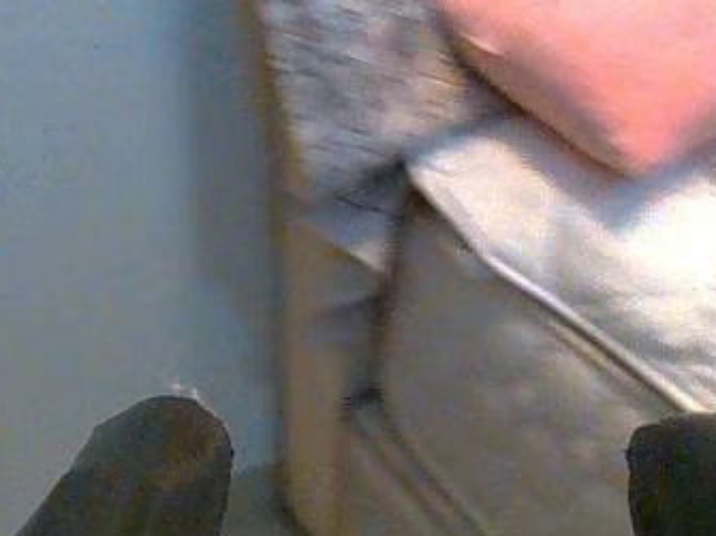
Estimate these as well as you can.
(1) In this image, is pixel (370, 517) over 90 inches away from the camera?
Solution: no
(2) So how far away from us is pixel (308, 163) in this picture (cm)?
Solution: 74.0 centimetres
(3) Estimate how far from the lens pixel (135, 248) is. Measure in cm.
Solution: 90.5 centimetres
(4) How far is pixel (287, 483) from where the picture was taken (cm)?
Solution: 108.9 centimetres
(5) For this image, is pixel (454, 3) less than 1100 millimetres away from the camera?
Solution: yes
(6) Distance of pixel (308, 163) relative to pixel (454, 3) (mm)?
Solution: 184 millimetres
